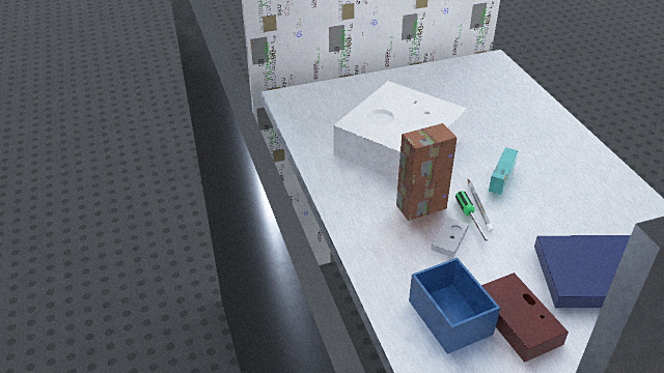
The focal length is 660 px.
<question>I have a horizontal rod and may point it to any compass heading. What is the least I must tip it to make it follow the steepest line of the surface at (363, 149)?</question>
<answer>about 90°</answer>
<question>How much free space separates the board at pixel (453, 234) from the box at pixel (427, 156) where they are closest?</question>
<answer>about 28 millimetres</answer>
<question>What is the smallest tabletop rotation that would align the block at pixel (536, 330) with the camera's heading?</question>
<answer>about 25°</answer>
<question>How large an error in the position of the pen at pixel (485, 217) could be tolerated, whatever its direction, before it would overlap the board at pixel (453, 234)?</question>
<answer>about 32 millimetres</answer>
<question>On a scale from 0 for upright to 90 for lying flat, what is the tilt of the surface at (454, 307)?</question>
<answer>about 90°</answer>
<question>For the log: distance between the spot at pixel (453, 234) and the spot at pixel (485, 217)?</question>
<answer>about 79 millimetres</answer>
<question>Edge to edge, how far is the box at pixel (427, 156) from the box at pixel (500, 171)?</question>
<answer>about 97 millimetres</answer>
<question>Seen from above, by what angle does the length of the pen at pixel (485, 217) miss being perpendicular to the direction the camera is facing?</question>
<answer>about 83°</answer>
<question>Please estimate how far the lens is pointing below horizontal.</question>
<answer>about 40°</answer>
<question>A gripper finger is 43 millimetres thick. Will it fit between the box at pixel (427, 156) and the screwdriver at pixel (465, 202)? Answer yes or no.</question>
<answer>no</answer>
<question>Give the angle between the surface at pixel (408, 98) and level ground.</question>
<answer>about 0°</answer>
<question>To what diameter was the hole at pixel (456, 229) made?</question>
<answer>about 19 millimetres</answer>
